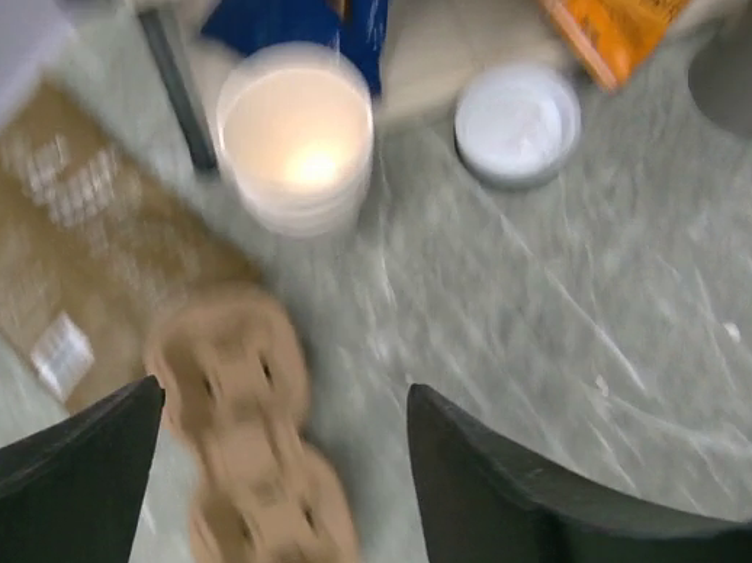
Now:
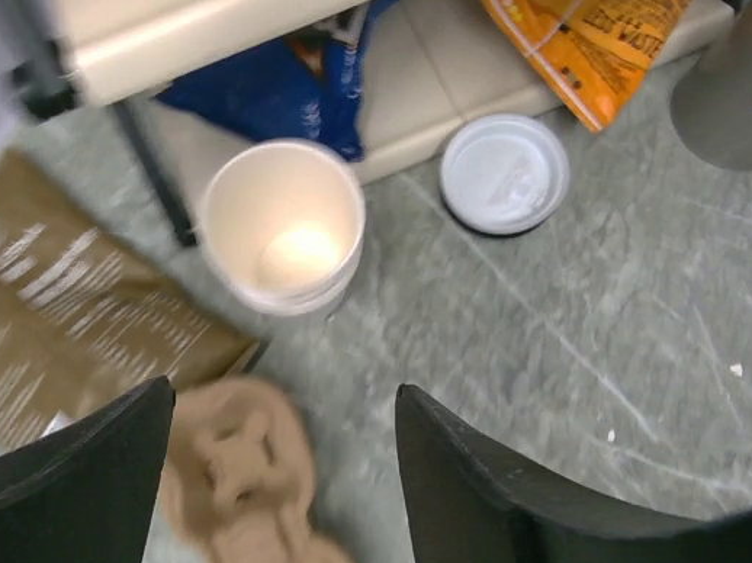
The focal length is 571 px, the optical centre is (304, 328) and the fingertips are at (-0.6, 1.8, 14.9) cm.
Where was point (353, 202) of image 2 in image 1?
[364, 122]
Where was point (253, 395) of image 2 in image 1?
[255, 314]
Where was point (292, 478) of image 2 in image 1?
[287, 395]
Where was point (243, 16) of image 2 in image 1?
out of view
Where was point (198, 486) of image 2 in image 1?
[196, 392]
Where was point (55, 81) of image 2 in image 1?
out of view
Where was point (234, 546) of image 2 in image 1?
[227, 453]
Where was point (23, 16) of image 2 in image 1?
out of view
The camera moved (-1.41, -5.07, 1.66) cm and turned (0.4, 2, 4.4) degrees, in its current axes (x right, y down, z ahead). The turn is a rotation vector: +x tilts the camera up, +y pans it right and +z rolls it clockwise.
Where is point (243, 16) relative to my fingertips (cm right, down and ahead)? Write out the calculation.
Match in image 1: out of view, so can't triangulate
Depth ≈ 25.7 cm
Right of the camera ≈ -2.8 cm
Down from the camera ≈ -14.2 cm
From the fingertips = (right, down, depth) - fingertips = (-2.8, -14.2, 25.7) - (-0.6, 1.8, 14.9) = (-2.2, -16.0, 10.8) cm
Between the fingers? no
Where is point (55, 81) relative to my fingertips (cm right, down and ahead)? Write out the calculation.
Match in image 1: out of view, so can't triangulate
Depth ≈ 25.6 cm
Right of the camera ≈ -11.3 cm
Down from the camera ≈ -11.2 cm
From the fingertips = (right, down, depth) - fingertips = (-11.3, -11.2, 25.6) - (-0.6, 1.8, 14.9) = (-10.7, -13.0, 10.7) cm
Between the fingers? no
